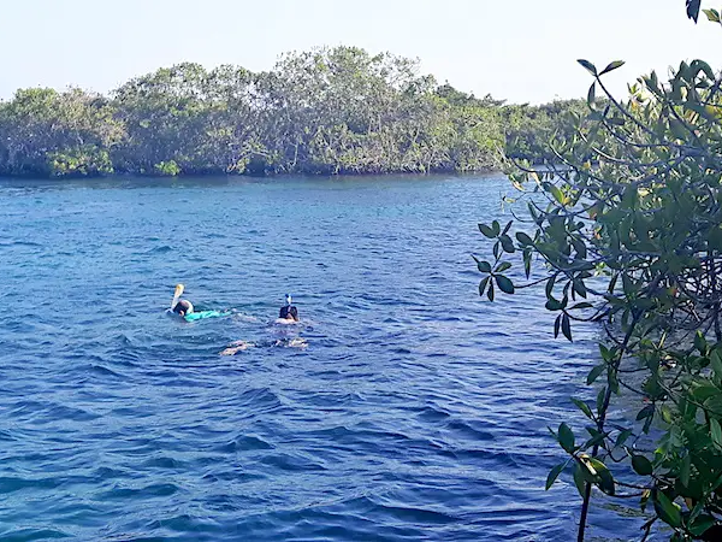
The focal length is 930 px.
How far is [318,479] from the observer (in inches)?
356

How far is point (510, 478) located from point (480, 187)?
141 ft

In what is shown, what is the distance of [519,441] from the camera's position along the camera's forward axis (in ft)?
32.6

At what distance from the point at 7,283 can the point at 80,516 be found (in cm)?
1396

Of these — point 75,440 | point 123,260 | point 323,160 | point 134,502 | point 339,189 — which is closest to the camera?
point 134,502

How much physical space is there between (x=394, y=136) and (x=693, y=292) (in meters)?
56.4

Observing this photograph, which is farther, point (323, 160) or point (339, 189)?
point (323, 160)

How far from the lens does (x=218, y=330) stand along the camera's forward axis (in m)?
15.5

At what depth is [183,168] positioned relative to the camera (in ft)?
203

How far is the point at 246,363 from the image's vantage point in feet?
44.2

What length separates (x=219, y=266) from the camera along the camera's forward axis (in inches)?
915

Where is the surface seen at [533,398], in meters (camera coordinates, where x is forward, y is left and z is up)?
(11.55, -2.13, -1.56)

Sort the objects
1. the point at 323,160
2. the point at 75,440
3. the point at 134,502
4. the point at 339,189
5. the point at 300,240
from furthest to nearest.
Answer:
the point at 323,160
the point at 339,189
the point at 300,240
the point at 75,440
the point at 134,502

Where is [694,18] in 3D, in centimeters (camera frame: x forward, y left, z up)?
(410, -145, 110)

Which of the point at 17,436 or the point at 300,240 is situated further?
the point at 300,240

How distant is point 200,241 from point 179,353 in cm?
1461

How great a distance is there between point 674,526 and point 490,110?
70973 mm

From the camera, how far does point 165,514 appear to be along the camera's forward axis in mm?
8070

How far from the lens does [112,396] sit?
1179 centimetres

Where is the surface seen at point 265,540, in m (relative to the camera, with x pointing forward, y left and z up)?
(7.71, 0.79, -2.23)

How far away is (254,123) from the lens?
62.2 m

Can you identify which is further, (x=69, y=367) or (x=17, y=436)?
(x=69, y=367)

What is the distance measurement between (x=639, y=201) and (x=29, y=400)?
9.05m
